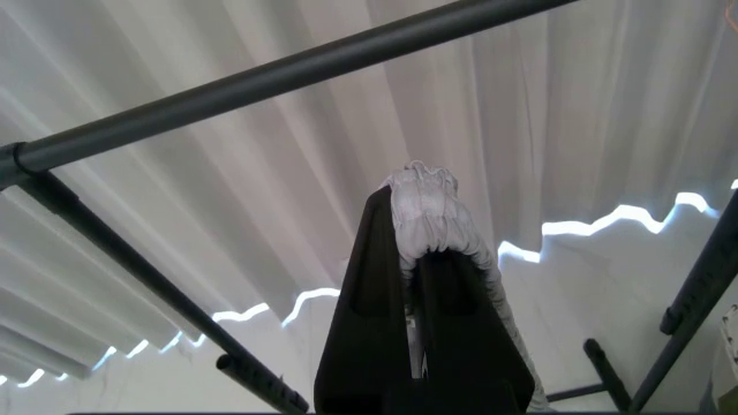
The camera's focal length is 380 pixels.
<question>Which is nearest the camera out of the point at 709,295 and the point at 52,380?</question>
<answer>the point at 709,295</answer>
